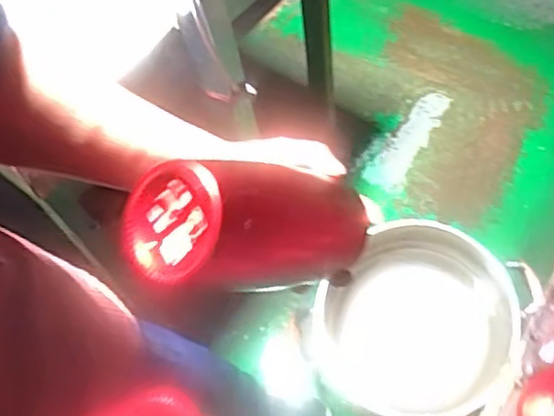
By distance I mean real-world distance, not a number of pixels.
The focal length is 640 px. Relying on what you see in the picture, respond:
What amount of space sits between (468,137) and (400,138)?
163 millimetres

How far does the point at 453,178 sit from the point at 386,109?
25.2cm

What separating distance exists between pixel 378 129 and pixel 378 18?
0.36m

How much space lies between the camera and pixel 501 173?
4.604 feet

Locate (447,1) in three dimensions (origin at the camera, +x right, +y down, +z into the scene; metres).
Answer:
(0.487, -0.586, 1.701)

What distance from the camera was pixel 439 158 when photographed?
1.47m

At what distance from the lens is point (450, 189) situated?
4.718ft

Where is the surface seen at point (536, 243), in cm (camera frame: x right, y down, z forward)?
(54.6, 7.3, 129.4)

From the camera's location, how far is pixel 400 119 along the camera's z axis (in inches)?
60.78

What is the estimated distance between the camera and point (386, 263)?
1.28 meters

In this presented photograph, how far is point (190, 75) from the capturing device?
2.783 feet

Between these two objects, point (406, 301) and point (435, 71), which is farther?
point (435, 71)

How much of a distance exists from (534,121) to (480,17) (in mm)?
369

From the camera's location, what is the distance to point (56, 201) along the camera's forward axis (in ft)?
2.67

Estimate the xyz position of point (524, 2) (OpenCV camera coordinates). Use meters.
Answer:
(0.708, -0.584, 1.681)

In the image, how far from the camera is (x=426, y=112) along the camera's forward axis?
5.032 ft

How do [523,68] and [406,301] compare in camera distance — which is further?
[523,68]

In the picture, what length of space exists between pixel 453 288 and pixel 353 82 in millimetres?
611

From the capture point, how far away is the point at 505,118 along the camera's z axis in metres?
1.48

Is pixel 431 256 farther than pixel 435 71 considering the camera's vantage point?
No

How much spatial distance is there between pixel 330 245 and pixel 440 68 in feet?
4.07
